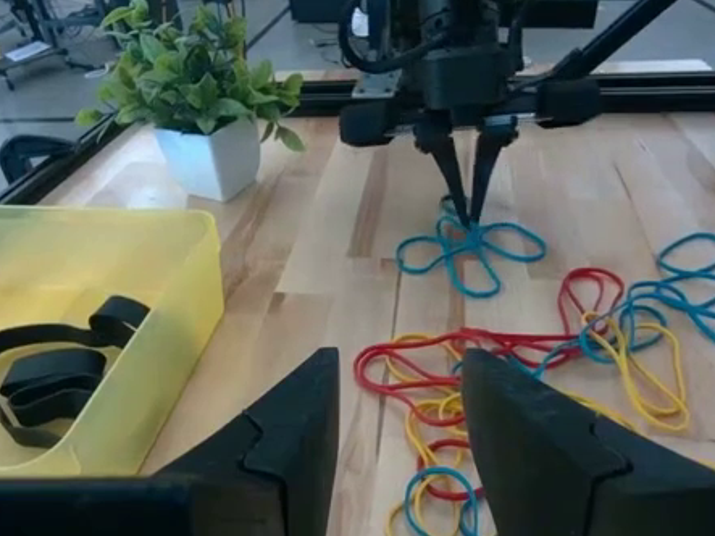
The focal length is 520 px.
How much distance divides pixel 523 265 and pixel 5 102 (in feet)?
12.324

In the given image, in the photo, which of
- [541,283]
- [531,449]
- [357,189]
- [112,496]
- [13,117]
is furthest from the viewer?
[13,117]

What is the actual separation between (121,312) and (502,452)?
26.9 centimetres

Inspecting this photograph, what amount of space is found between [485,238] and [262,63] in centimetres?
22.3

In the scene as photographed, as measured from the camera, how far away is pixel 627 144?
19.84 inches

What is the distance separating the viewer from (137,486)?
0.034 m

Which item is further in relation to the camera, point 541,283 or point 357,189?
point 357,189

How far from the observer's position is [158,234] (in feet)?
1.122

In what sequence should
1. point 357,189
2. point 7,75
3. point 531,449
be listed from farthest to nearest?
point 7,75, point 357,189, point 531,449

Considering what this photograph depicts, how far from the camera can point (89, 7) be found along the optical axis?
11.560 ft

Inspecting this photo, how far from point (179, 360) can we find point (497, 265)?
22.0cm

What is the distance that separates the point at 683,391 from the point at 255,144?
1.225 feet

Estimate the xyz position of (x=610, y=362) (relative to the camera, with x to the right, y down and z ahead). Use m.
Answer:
(0.142, 0.053, 0.291)

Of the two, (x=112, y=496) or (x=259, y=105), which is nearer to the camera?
(x=112, y=496)

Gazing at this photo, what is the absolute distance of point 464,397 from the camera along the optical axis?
10.3 cm

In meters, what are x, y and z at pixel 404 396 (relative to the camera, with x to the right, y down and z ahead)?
(0.025, 0.069, 0.279)

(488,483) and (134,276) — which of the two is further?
(134,276)

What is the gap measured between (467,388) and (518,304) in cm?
24.9

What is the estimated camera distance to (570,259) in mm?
369

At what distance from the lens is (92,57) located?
3492mm

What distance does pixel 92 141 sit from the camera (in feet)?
1.886

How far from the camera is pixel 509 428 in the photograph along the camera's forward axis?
8.0cm

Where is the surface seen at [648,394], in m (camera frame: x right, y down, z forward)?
(0.153, 0.067, 0.273)
